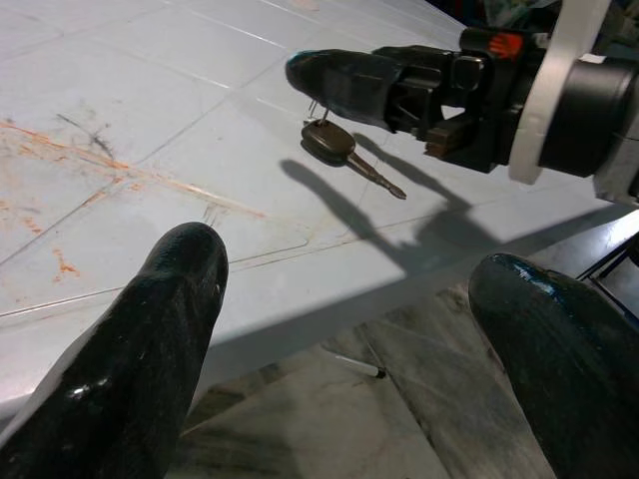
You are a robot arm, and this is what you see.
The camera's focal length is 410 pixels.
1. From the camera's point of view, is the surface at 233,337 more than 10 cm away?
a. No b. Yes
b.
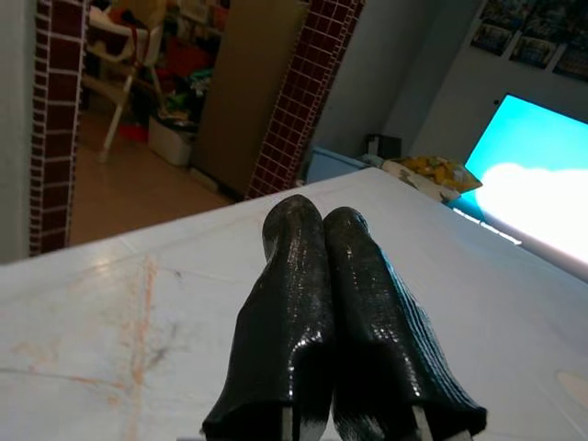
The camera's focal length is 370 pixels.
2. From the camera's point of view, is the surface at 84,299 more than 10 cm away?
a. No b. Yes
b.
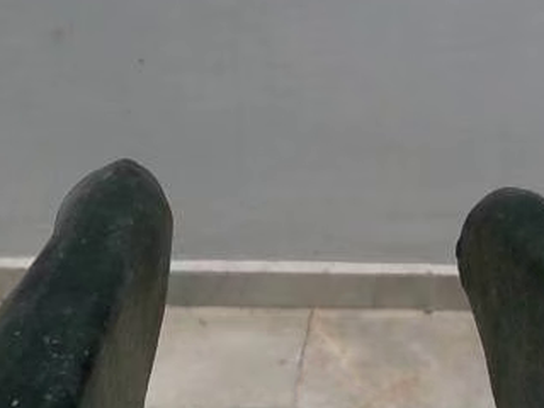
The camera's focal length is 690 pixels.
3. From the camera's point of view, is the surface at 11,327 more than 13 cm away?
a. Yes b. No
b.
